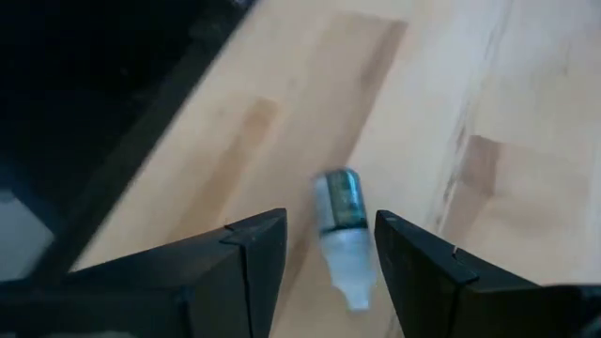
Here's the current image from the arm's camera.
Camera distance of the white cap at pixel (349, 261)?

~10.3 centimeters

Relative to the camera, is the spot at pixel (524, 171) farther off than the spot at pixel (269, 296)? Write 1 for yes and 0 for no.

1

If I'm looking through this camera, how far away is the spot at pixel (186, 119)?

~15.7 centimeters

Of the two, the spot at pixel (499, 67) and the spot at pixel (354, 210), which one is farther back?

The spot at pixel (499, 67)

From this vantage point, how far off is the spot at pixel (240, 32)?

~17.7 centimeters

